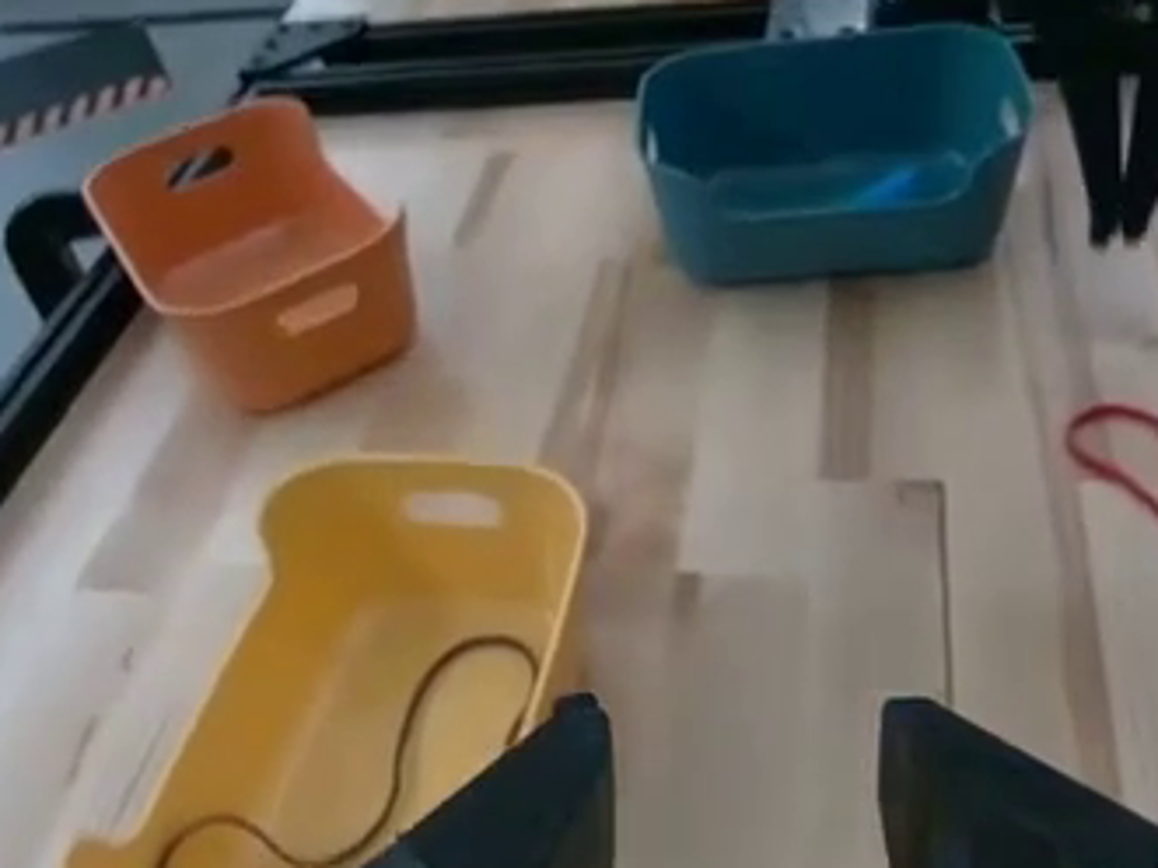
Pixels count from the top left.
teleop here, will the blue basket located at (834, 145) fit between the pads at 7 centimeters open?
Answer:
no
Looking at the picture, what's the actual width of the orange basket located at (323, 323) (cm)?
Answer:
about 10.4 centimeters
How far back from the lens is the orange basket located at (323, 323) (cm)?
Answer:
about 43.5 centimeters
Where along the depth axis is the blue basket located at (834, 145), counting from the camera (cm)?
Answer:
about 51.3 centimeters
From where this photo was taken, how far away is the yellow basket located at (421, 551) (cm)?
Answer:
about 36.1 centimeters
